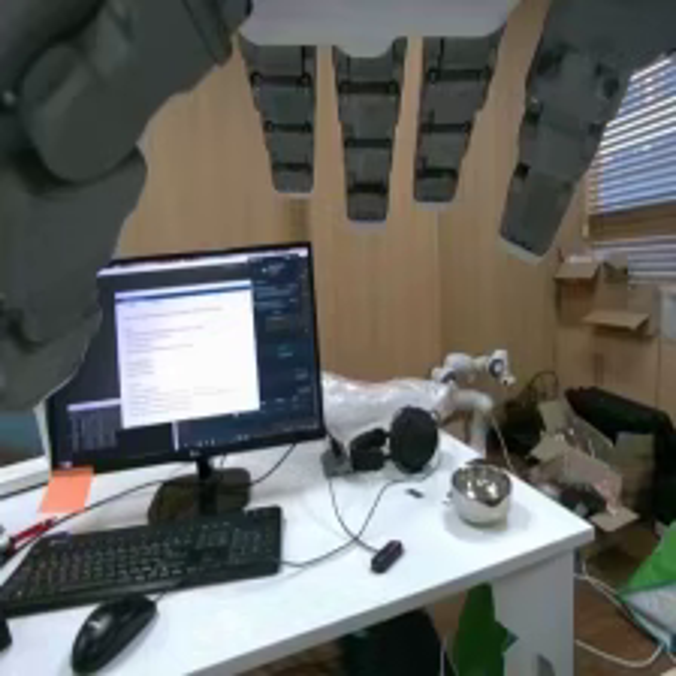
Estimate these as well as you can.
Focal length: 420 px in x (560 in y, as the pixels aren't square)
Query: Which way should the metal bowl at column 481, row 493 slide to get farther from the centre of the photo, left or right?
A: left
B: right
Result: B: right
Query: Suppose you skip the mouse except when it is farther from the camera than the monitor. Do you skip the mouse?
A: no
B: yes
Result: B: yes
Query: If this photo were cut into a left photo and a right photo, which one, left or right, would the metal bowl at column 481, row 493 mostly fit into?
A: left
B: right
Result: B: right
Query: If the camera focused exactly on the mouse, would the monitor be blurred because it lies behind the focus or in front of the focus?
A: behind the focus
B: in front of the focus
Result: A: behind the focus
